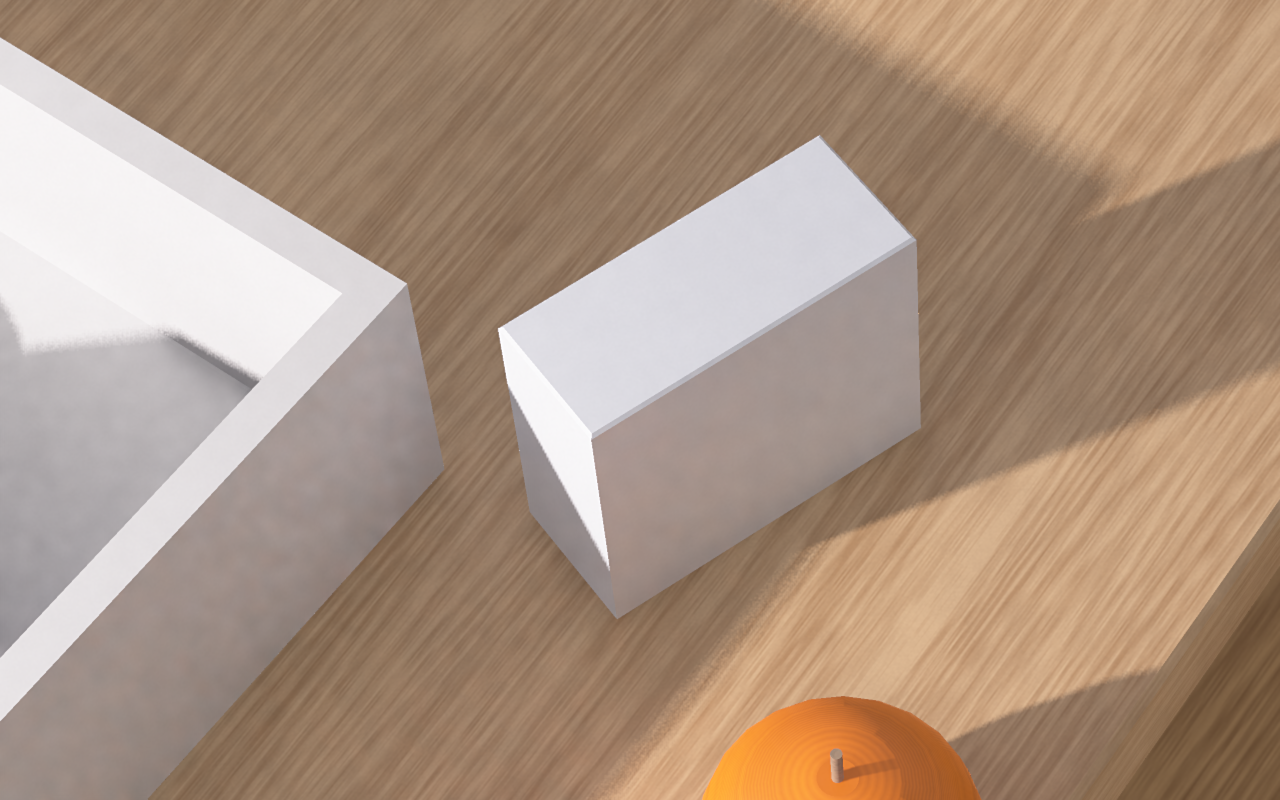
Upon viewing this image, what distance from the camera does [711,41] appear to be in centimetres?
102.4

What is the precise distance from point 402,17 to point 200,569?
0.666 feet

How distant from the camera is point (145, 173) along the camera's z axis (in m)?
0.92

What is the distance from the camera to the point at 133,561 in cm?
86.3

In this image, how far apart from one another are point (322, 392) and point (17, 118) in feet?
0.36

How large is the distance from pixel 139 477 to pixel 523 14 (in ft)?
0.53

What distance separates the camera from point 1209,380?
0.96 meters

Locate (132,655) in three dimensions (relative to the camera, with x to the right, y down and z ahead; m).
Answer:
(-0.107, 0.054, 0.878)

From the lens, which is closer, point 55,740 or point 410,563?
point 55,740

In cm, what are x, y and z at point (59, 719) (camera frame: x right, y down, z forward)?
(-12.1, 6.7, 86.5)

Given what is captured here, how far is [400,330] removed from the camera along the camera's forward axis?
0.91 m

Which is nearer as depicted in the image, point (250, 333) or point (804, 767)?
point (804, 767)

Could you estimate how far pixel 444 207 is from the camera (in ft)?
3.29

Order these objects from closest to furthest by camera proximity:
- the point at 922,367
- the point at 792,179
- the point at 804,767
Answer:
1. the point at 804,767
2. the point at 792,179
3. the point at 922,367

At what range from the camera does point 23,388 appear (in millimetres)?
977

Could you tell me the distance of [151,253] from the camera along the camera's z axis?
3.120 feet

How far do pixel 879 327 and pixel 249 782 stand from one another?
172 millimetres
